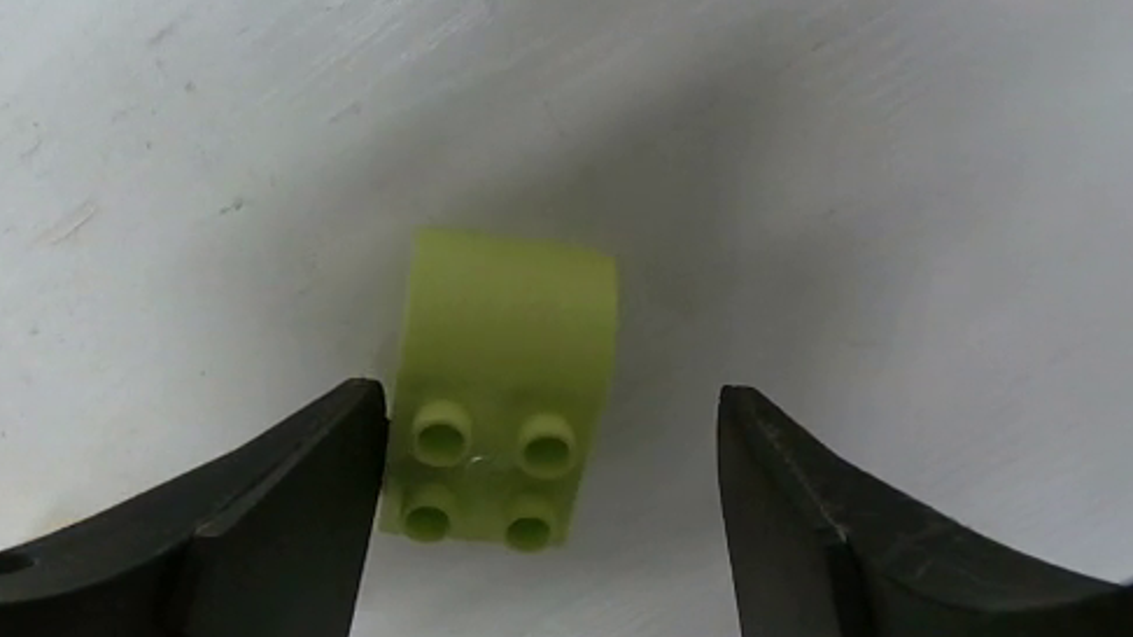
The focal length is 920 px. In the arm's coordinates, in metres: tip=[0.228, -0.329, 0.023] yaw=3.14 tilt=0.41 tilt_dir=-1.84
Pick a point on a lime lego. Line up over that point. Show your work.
Lime lego: at (500, 346)
Spot straight below the gripper: (546, 405)
Gap right in the picture ~ -0.007 m
Gap up in the picture ~ 0.019 m
Picture right, in the arm's axes = (cos(yaw), sin(yaw)) = (cos(3.14), sin(3.14)) = (-1.000, 0.002)
Picture up, in the arm's axes = (-sin(yaw), cos(yaw)) = (-0.002, -1.000)
Move = gap right * picture right + gap up * picture up = -0.007 * (-1.000, 0.002) + 0.019 * (-0.002, -1.000) = (0.007, -0.019) m
New position = tip + move = (0.228, -0.329) + (0.007, -0.019) = (0.235, -0.348) m
Distance to move = sqrt(0.007**2 + (-0.019)**2) = 0.02025 m
Lined up before moving (within 0.02 m)? 0.02025 >= 0.02, so no
